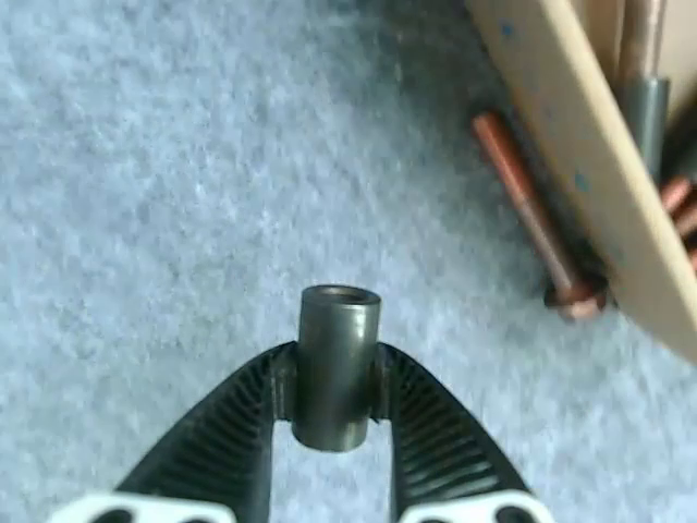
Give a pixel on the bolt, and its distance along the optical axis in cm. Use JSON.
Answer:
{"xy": [529, 213], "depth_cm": 15.3}

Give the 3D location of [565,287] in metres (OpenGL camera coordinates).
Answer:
(0.065, -0.008, -0.157)

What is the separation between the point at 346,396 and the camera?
10.6 cm

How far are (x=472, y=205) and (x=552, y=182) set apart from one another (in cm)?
2.6

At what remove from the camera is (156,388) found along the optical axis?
0.176 metres

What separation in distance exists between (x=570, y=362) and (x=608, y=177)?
0.278 ft

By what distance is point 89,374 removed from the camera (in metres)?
0.174

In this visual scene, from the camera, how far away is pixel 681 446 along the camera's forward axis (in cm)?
18.6

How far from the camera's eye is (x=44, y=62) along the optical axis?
5.62 inches

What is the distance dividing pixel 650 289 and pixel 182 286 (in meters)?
0.141

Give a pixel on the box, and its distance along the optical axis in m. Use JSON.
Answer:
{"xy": [555, 120], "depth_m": 0.122}

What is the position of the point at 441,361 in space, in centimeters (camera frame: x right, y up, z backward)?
(2.9, -3.5, -17.4)

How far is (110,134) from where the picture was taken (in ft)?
0.489

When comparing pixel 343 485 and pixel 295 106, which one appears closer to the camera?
pixel 295 106

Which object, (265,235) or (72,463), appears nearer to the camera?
(265,235)

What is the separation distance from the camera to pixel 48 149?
0.493ft

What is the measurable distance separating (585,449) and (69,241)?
19.7cm

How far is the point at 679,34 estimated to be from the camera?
141mm

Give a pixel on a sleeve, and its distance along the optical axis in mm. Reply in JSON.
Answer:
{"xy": [339, 316], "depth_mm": 102}
